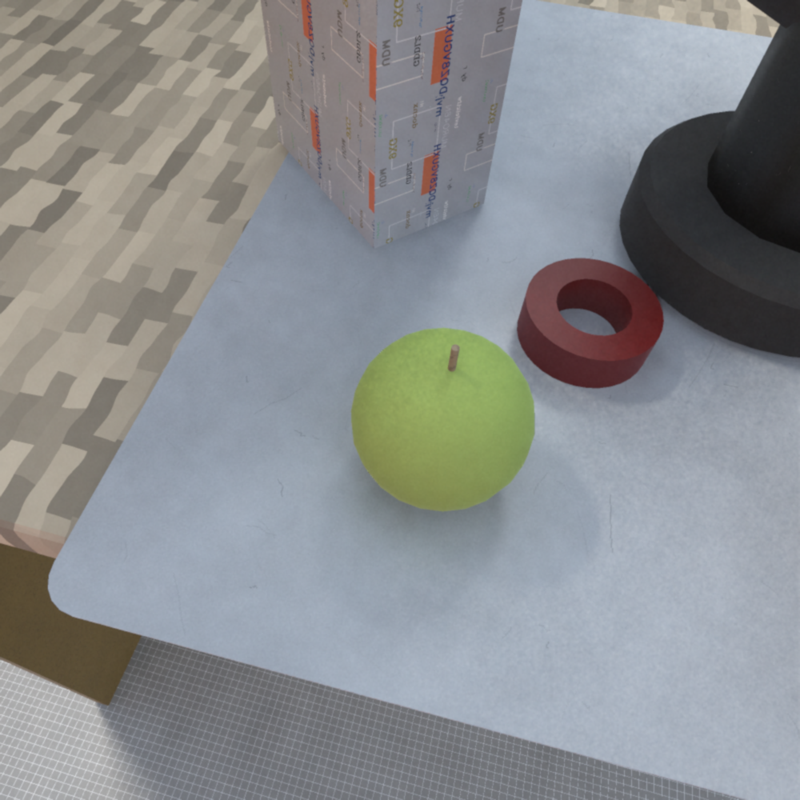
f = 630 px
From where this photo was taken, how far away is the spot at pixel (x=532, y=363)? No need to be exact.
Looks like 27cm.
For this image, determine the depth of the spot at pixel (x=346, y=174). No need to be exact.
Depth: 29cm.
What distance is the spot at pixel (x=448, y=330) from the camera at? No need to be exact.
About 21cm from the camera.
